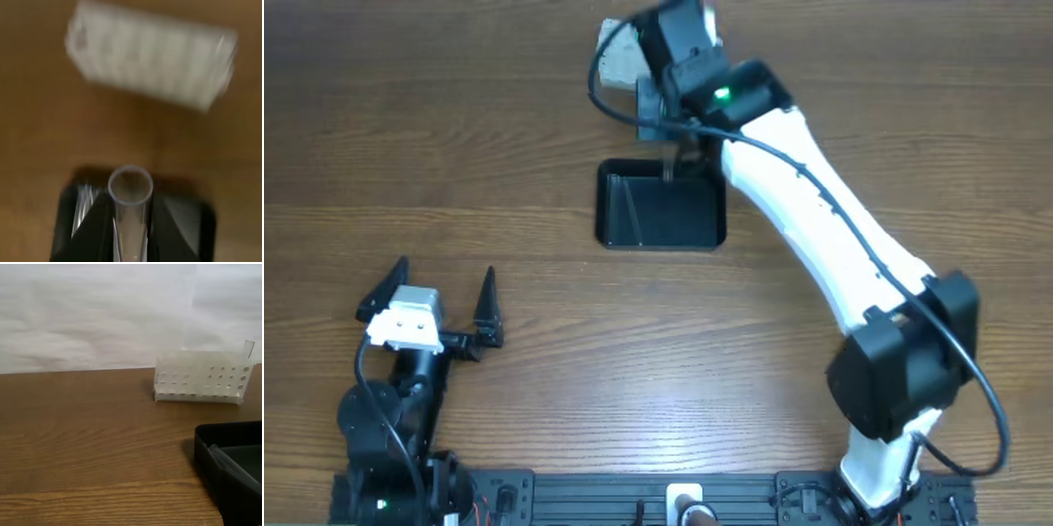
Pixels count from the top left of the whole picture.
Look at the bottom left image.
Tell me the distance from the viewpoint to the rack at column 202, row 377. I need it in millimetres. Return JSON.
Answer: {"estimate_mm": 477}
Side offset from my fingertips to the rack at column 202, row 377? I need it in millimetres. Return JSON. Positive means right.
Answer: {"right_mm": 199}
